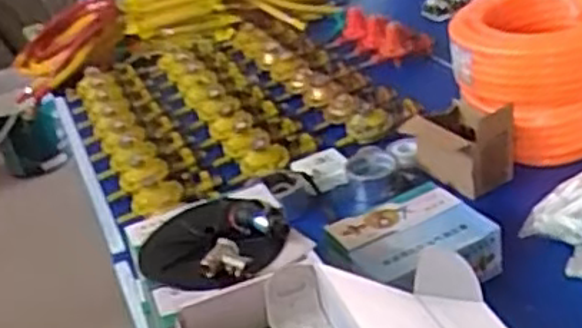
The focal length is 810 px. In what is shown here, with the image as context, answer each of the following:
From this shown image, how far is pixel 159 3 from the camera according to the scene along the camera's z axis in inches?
81.51

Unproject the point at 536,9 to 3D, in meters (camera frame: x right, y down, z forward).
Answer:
(0.445, -0.280, 1.428)

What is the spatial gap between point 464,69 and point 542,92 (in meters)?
0.154

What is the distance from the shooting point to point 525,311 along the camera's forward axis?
1.050 meters

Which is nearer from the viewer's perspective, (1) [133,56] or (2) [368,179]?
(2) [368,179]

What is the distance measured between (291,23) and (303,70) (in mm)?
354

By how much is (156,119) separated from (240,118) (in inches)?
7.35

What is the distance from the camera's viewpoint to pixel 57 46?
7.113ft

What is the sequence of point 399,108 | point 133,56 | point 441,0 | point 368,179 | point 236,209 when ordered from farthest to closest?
point 441,0 > point 133,56 > point 399,108 > point 368,179 > point 236,209

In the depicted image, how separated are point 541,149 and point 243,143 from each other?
1.722 feet

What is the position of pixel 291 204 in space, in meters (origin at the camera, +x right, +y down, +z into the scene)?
(0.000, 0.066, 1.339)

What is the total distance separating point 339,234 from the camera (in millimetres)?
1068

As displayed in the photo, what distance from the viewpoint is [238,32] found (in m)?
2.123

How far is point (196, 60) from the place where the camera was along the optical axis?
2.056 metres

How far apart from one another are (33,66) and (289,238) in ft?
4.558

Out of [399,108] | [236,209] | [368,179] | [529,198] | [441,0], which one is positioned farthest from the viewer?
[441,0]

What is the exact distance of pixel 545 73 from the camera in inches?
50.29

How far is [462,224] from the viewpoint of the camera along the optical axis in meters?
1.052

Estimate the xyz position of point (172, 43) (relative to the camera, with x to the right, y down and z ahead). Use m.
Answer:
(-0.292, -0.298, 2.039)

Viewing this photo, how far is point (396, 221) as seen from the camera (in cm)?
107.8

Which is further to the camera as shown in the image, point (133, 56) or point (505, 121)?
point (133, 56)

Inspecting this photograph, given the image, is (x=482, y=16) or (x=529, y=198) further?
(x=482, y=16)

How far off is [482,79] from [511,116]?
9.3 cm
